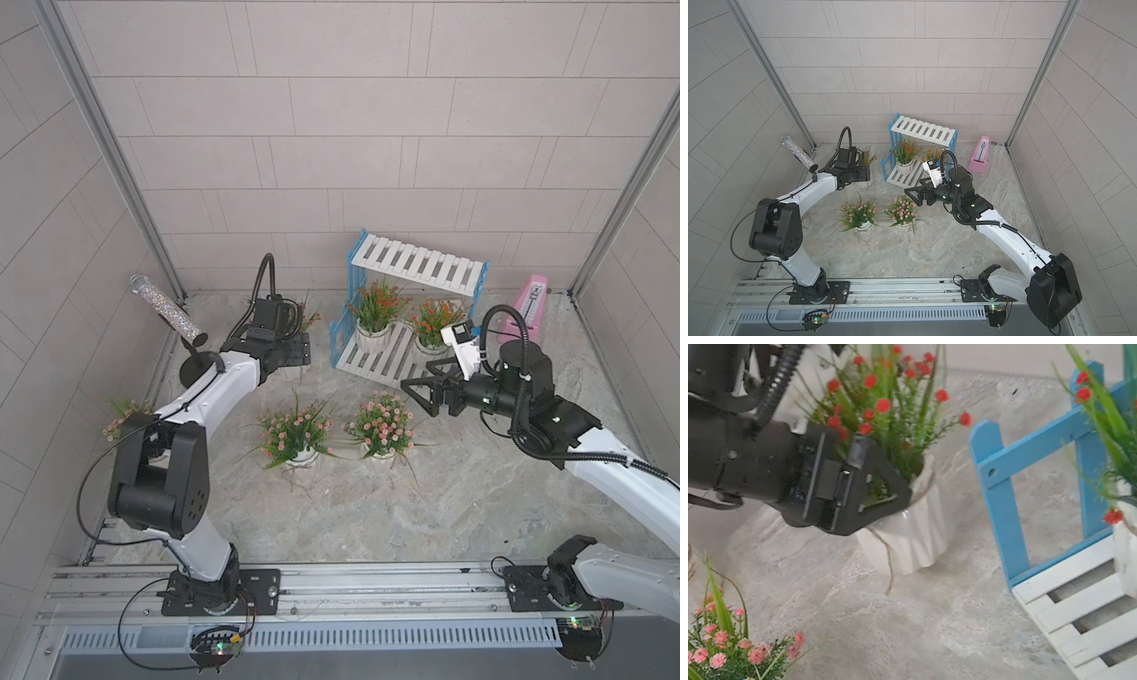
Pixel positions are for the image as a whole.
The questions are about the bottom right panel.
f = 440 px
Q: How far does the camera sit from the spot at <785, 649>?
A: 284 mm
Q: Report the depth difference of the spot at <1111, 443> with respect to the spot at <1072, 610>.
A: -90 mm
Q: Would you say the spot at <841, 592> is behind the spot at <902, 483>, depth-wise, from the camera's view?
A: yes
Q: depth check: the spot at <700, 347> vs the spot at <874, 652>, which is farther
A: the spot at <874, 652>
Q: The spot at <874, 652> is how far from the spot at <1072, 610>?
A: 180 mm
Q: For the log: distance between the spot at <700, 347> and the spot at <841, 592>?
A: 320 mm
